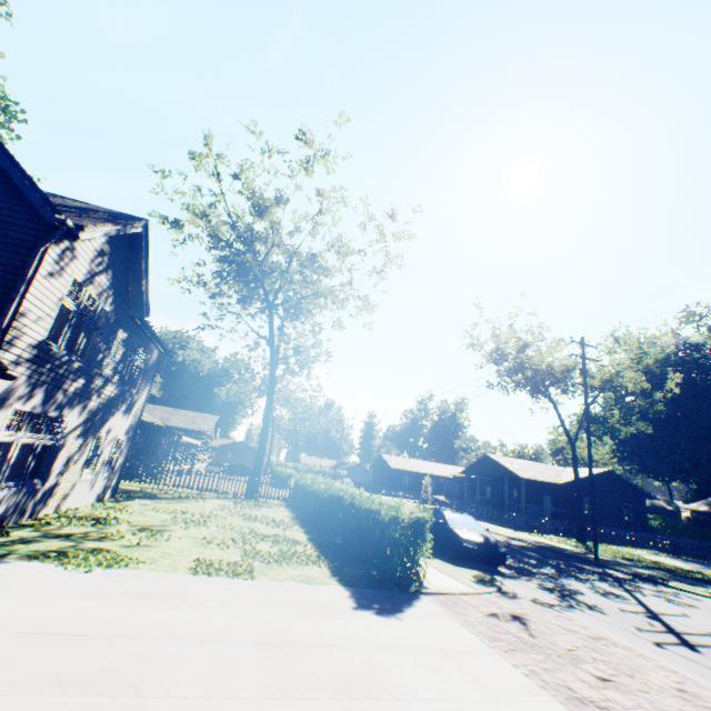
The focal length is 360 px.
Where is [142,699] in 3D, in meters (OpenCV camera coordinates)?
(-2.13, 3.44, 3.55)

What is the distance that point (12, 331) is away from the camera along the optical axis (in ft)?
25.0

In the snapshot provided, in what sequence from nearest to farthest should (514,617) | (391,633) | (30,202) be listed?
1. (391,633)
2. (514,617)
3. (30,202)

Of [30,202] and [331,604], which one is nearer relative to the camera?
[331,604]

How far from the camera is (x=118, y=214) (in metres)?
11.0

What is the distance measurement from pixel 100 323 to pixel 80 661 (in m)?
10.4

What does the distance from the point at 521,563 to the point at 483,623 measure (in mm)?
8958

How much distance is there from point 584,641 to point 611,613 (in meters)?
3.31

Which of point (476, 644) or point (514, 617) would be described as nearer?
point (476, 644)

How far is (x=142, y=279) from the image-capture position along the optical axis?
1239 cm

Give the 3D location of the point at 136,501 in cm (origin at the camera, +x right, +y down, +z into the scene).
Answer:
(-948, 631, 1537)

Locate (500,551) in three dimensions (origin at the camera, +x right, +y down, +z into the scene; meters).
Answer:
(5.00, 6.76, 12.25)

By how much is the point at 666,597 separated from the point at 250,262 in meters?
25.4

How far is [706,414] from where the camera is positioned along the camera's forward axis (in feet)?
143

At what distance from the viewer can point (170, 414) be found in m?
39.0

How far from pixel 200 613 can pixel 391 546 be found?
4663mm

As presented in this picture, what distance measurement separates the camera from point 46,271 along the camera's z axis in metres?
8.23

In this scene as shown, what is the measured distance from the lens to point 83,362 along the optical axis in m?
11.3

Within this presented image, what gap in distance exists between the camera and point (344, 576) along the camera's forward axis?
29.3 feet

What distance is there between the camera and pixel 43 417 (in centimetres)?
983

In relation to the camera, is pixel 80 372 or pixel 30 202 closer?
pixel 30 202

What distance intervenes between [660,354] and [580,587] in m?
46.1

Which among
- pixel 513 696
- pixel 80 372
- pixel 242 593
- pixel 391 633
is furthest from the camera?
pixel 80 372
